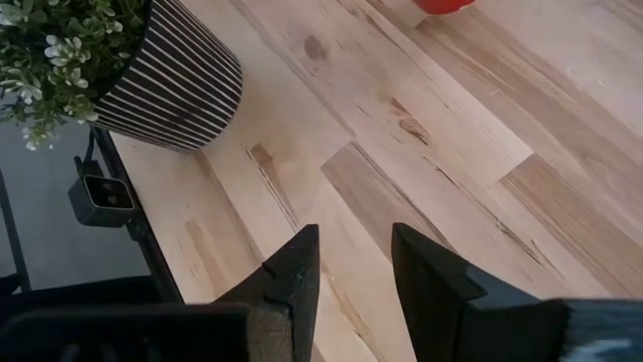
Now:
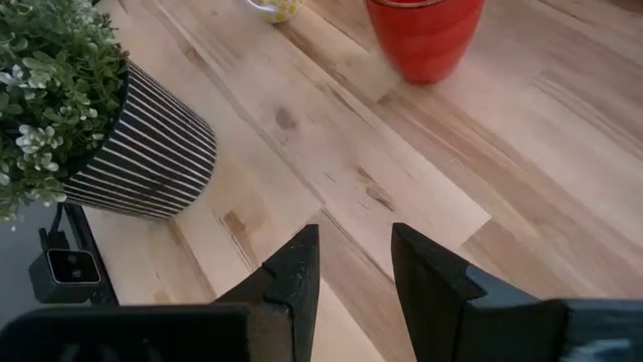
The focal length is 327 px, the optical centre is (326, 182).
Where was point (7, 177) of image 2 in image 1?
[40, 92]
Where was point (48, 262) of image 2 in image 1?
[85, 187]
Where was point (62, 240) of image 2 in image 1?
[96, 168]
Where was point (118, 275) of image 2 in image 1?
[149, 203]
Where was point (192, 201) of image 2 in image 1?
[219, 133]
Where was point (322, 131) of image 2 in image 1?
[353, 60]
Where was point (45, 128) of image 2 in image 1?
[72, 39]
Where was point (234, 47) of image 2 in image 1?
out of view
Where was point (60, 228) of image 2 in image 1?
[94, 158]
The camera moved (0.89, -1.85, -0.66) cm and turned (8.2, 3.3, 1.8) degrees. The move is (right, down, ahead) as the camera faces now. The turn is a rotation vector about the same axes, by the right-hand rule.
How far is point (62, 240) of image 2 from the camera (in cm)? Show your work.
In image 1: (96, 168)
Lens distortion: small
With the camera's turn undone = (96, 168) rotated by (-8.2, -3.3, -1.8) degrees = (66, 223)
Shift in y = 223 - 240 = -17 px
Pixels from centre = 223 - 182 = 41 px
Depth = (focal length × move down - pixels from centre × move ahead) / shift = (327 × (-1.85) - 41 × (-0.66)) / (-17) = (-604.95 - (-27.06)) / (-17) = -577.89 / (-17) = 34.0 cm
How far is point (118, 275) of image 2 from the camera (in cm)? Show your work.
In image 1: (149, 203)
Lens distortion: small
With the camera's turn undone = (149, 203) rotated by (-8.2, -3.3, -1.8) degrees = (121, 259)
Shift in y = 259 - 275 = -16 px
Pixels from centre = 259 - 182 = 77 px
Depth = (focal length × move down - pixels from centre × move ahead) / shift = (327 × (-1.85) - 77 × (-0.66)) / (-16) = (-604.95 - (-50.82)) / (-16) = -554.13 / (-16) = 34.6 cm
